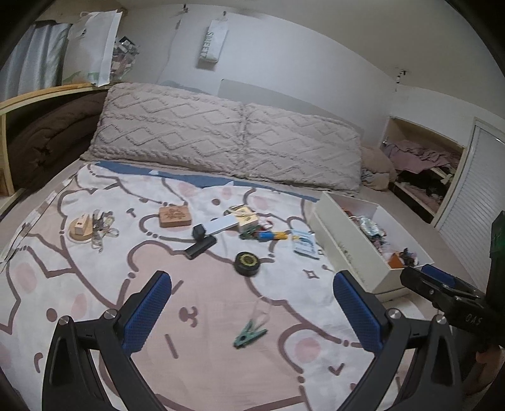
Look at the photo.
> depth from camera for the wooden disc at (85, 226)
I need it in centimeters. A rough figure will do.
It's roughly 28cm from the lens.
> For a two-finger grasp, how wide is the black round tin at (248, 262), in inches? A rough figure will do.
Looks like 2in.
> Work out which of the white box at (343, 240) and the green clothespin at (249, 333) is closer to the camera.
The green clothespin is closer.
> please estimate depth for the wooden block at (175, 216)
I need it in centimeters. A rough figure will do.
43cm or so.
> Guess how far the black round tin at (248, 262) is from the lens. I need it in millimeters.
That's 354mm.
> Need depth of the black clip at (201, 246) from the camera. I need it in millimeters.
Depth: 379mm.
